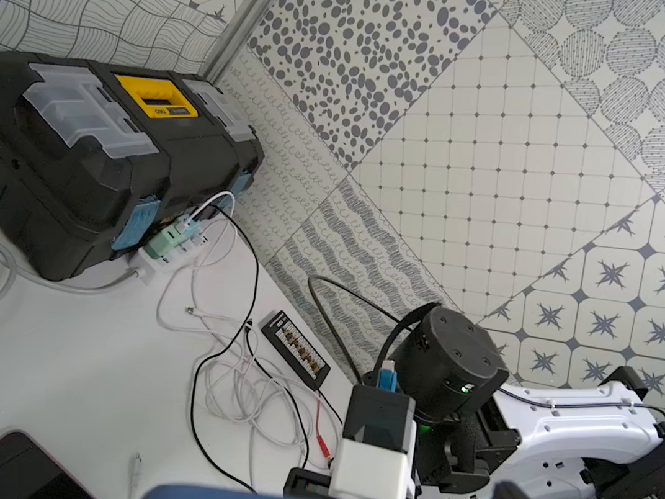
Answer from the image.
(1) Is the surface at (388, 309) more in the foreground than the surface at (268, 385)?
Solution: no
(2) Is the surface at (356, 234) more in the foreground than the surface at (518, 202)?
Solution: no
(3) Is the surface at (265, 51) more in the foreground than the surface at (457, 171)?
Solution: no
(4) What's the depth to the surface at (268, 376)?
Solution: ~67.8 cm
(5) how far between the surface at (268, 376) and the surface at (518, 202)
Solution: ~50.1 cm
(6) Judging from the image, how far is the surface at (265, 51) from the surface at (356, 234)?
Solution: ~38.6 cm
